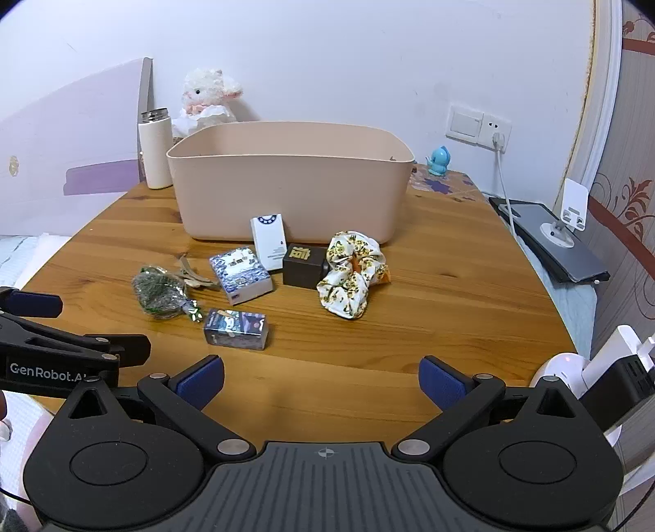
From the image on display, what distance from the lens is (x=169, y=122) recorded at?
45.4cm

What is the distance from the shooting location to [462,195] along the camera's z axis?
571mm

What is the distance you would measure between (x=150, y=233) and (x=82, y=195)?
0.664 metres

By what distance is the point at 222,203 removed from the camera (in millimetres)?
328

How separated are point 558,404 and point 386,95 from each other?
0.738 m

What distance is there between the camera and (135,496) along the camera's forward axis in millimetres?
37

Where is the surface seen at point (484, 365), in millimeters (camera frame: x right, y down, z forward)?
(150, 72, 255)

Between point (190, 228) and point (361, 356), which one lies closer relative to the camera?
point (361, 356)

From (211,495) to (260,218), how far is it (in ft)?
1.006

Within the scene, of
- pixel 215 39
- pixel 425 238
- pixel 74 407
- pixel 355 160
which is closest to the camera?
pixel 74 407

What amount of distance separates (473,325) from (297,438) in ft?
0.693

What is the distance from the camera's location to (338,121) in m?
0.671

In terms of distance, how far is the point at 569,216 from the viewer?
0.482m

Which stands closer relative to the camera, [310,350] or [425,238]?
[310,350]

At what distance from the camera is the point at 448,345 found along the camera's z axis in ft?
0.895

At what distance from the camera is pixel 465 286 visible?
13.54 inches

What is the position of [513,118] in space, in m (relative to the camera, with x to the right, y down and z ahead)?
(0.478, -0.433, 0.580)

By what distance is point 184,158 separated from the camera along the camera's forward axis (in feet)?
0.940

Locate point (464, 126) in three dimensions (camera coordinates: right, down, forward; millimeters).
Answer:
(345, -403, 624)

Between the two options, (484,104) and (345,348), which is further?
(484,104)

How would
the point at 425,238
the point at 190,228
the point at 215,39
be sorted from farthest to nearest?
1. the point at 215,39
2. the point at 425,238
3. the point at 190,228

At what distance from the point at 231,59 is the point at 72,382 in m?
0.795

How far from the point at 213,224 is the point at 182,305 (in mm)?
122
